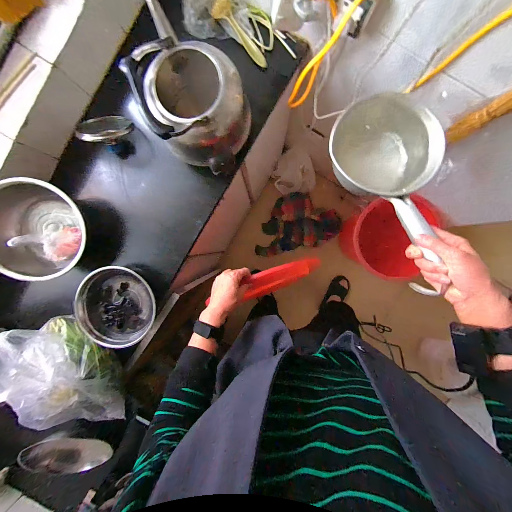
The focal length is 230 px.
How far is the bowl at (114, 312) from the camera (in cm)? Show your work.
Edges: (114, 266), (114, 349)
True span ≈ 23.9 cm
Apparent span = 349 − 266 = 83 px
Distance = focal length × true span ÷ apparent span = 230 × 23.9 ÷ 83 = 66.2 cm
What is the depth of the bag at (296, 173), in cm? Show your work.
Edges: (294, 147), (294, 192)
True span ≈ 24.8 cm
Apparent span = 192 − 147 = 45 px
Distance = focal length × true span ÷ apparent span = 230 × 24.8 ÷ 45 = 126.8 cm
